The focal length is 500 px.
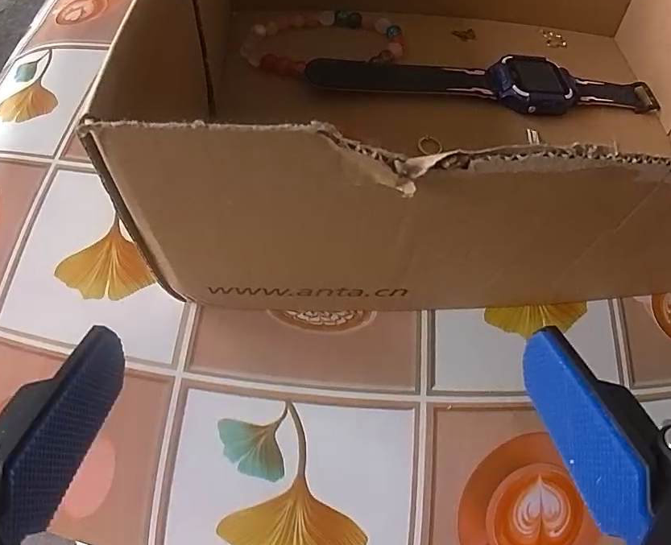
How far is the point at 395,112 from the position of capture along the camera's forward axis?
25.1 centimetres

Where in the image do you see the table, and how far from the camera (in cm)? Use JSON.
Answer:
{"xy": [317, 429], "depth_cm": 17.9}

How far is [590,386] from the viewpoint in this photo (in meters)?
0.084

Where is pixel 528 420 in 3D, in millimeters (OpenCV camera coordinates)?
(77, 61, 183)

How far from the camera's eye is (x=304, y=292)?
17.9 centimetres

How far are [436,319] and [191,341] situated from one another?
0.100 m

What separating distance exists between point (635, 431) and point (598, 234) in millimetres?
90

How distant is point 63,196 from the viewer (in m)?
0.217

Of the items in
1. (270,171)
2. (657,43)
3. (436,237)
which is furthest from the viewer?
(657,43)

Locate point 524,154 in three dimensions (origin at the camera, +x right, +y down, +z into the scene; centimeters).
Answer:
(4.5, -2.6, 10.8)

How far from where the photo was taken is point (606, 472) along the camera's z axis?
2.87 inches

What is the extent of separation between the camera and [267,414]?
0.181 metres

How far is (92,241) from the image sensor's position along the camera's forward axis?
8.18 inches

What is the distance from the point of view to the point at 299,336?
0.641ft

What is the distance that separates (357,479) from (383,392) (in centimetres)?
3.5

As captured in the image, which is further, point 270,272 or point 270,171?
point 270,272

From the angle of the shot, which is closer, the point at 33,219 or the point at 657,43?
the point at 33,219

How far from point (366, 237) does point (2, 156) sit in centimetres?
21.6
